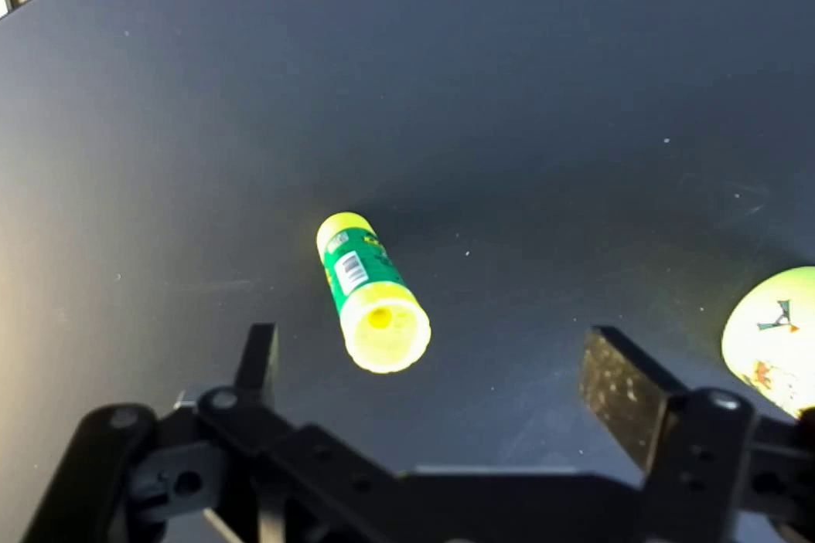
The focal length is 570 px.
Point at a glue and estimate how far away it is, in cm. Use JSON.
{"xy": [380, 313], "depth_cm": 21.1}
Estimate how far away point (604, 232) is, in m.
0.325
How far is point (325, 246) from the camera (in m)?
0.282
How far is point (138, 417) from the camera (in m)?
0.107
